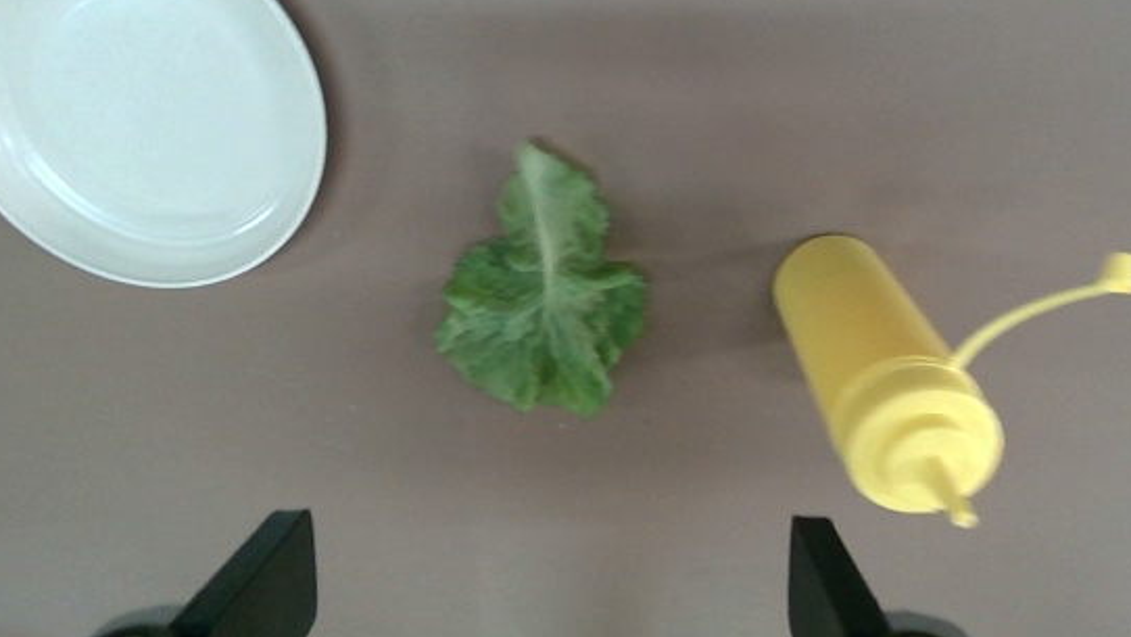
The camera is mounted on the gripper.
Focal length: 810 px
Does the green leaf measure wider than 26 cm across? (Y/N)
N
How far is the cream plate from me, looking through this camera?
43.1 cm
